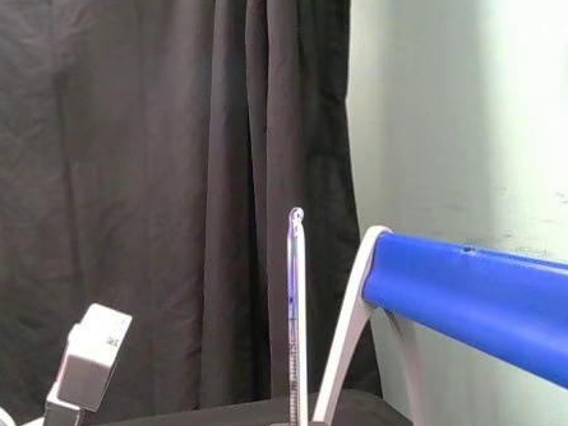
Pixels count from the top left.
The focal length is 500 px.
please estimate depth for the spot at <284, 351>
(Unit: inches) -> 35.6 inches
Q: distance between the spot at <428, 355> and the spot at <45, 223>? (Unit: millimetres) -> 922 millimetres
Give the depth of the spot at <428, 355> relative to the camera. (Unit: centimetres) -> 106.6 centimetres
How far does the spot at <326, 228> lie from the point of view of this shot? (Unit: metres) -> 1.021 metres
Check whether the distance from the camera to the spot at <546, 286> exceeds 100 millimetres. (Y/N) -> Y
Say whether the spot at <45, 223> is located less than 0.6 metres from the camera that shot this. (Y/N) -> N
